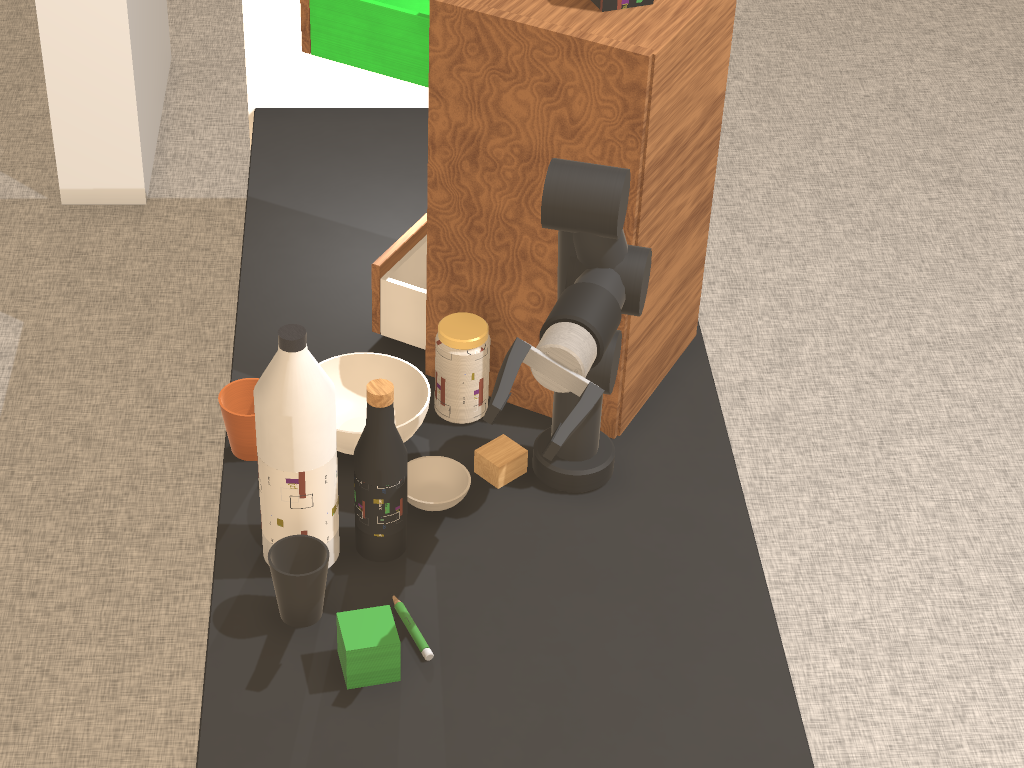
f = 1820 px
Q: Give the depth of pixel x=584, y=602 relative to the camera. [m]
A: Estimated at 2.06m.
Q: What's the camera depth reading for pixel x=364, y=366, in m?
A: Its depth is about 2.32m.
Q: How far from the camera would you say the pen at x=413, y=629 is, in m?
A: The depth is 2.00m.
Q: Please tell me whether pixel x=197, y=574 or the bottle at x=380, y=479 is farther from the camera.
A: My answer is pixel x=197, y=574.
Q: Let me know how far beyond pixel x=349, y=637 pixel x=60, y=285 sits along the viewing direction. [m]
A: It's 1.78m farther away.
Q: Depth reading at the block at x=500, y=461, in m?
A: 2.20m.
